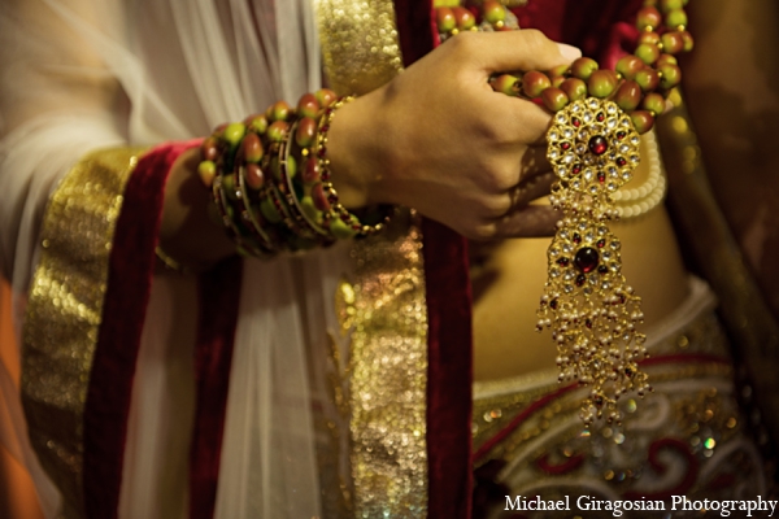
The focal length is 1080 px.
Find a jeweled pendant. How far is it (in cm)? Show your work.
Location: (593, 257)
Opposite edges: (586, 101), (599, 415)
Size in pixels = √((599 - 586)² + (415 - 101)²) = 314 px
Actual size ≈ 14.5 cm
Distance = focal length · actual size / size in pixels = 1080 · 14.5 / 314 = 49.9 cm
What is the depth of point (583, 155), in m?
0.494
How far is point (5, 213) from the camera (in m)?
0.644
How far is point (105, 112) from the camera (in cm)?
66.1
